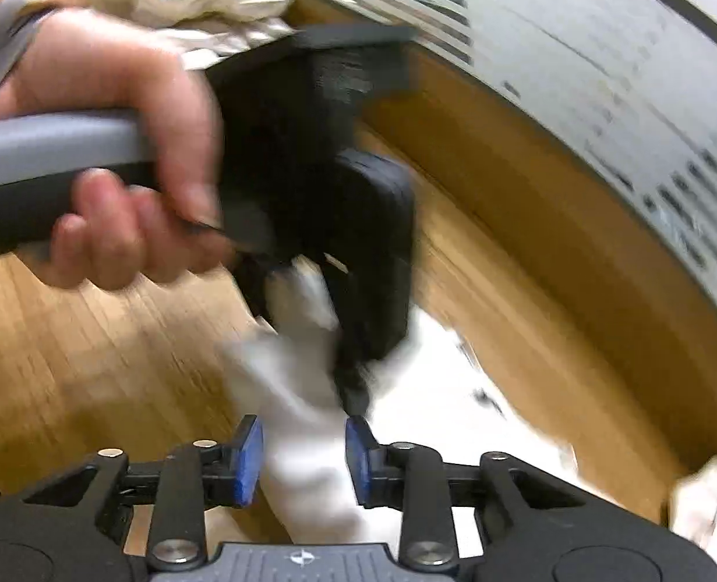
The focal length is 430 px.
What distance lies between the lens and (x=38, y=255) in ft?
0.41

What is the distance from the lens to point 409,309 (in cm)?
14.8

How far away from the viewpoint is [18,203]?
107mm

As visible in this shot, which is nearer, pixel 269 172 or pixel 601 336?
pixel 269 172

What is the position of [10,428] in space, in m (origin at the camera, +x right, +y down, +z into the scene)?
(-0.214, 0.081, 0.195)

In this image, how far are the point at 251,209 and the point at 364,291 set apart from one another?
0.163ft

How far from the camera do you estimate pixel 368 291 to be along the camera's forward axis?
14.7 cm

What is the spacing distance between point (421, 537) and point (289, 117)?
12.4 cm

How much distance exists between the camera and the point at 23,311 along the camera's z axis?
251 mm

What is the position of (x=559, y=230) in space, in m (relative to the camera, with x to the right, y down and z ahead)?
(0.203, -0.064, 0.403)

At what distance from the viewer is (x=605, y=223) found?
368 mm

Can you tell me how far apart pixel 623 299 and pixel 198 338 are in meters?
0.39

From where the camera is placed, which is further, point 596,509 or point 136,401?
point 136,401

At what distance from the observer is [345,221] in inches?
5.48

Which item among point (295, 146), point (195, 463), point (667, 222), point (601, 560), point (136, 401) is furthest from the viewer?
point (667, 222)

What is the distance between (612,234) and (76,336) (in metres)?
0.46

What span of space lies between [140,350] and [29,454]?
103 mm

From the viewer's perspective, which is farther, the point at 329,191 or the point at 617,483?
the point at 617,483

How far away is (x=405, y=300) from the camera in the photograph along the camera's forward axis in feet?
0.47

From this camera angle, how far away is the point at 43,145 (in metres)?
0.11

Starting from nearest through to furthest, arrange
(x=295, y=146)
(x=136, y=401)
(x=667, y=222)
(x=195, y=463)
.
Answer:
(x=195, y=463) → (x=295, y=146) → (x=136, y=401) → (x=667, y=222)

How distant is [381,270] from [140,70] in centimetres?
10.6

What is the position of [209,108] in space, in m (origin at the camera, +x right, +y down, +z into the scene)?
(-0.049, -0.063, 0.132)
